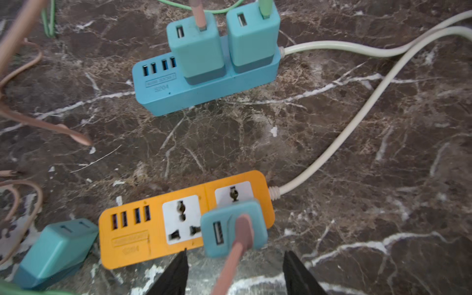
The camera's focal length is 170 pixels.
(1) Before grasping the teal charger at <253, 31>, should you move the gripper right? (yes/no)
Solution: yes
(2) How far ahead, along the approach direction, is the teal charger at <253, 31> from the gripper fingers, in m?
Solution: About 0.091 m along the axis.
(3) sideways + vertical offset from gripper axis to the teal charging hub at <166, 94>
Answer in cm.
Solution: In the gripper's frame, pointing the fingers straight at the teal charging hub at <166, 94> calls for a shift of 7.3 cm to the left and 5.7 cm up.
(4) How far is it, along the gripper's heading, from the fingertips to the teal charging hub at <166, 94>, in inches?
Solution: Estimated 4.5 in.
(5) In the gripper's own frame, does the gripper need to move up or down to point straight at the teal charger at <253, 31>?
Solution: In the gripper's frame, the vertical direction toward the teal charger at <253, 31> is up.
